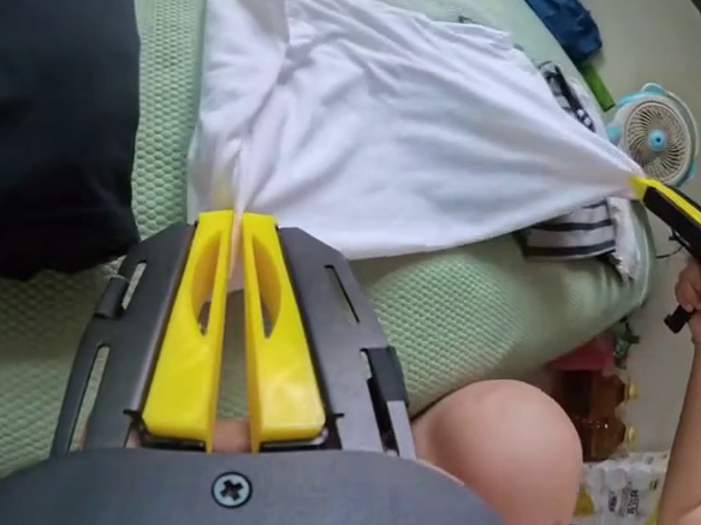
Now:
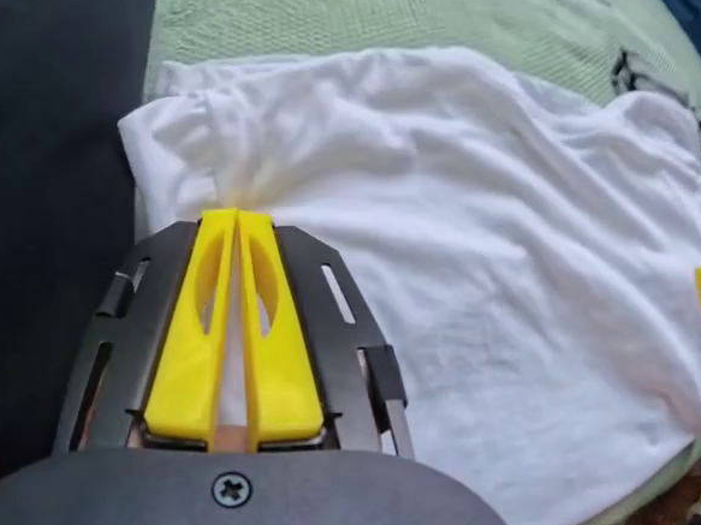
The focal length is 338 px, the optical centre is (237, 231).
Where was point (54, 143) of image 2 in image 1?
[81, 9]
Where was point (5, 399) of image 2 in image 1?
[43, 145]
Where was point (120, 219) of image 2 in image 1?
[133, 47]
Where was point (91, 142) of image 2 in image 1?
[108, 11]
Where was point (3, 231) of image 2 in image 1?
[47, 47]
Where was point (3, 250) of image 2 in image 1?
[48, 56]
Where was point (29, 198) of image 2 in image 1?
[67, 32]
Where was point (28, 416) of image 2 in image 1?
[64, 154]
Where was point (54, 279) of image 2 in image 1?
[91, 70]
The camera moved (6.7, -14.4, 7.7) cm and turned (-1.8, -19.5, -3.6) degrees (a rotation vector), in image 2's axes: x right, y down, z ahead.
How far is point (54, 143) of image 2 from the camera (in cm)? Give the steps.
Match in image 1: (81, 9)
Lens distortion: too large to triangulate
Depth ≈ 16.8 cm
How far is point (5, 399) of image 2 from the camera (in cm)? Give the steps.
Match in image 1: (43, 145)
Lens distortion: too large to triangulate
Depth ≈ 13.0 cm
